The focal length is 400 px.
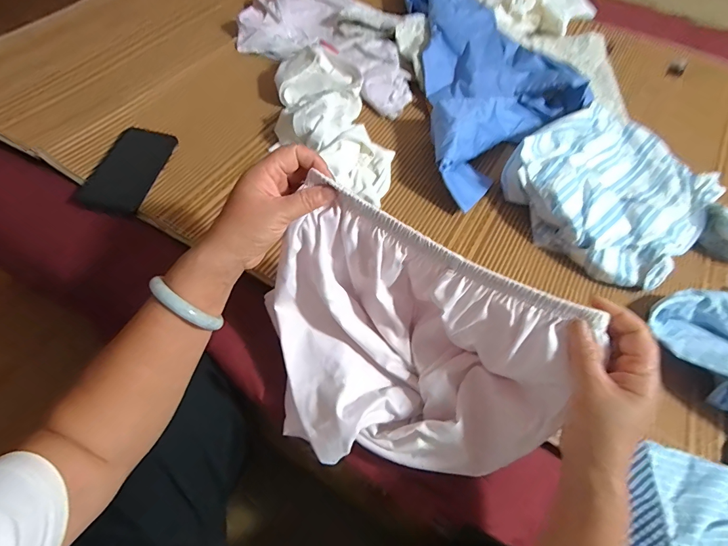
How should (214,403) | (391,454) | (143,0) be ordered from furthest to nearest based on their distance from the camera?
(143,0) > (214,403) > (391,454)

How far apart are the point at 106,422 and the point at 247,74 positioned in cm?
64.1

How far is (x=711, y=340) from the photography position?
51.2 centimetres

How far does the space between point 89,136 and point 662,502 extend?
0.876m

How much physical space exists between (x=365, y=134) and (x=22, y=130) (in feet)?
1.677

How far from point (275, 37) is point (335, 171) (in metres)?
0.372

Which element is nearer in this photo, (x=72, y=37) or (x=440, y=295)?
(x=440, y=295)

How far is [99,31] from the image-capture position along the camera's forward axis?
0.733 meters

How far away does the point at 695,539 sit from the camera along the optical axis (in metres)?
0.391

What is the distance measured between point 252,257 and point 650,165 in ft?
2.277

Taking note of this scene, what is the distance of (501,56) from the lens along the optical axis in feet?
2.596

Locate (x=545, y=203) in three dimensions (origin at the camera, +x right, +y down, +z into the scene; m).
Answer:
(0.258, -0.098, 0.573)

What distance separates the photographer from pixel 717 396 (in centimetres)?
49.8

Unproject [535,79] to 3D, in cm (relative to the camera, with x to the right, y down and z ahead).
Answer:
(32.8, -36.9, 76.8)

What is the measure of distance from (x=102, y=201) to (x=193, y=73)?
30.3cm

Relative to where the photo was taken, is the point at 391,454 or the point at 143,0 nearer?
the point at 391,454

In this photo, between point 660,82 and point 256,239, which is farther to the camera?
point 660,82

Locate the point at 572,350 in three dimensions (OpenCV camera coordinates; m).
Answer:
(0.178, 0.067, 0.346)

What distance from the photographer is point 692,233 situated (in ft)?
1.994

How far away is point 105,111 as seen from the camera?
0.640m

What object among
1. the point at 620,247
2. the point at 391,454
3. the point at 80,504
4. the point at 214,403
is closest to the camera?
the point at 80,504

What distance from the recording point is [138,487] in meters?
0.428

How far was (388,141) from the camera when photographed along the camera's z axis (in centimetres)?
69.2
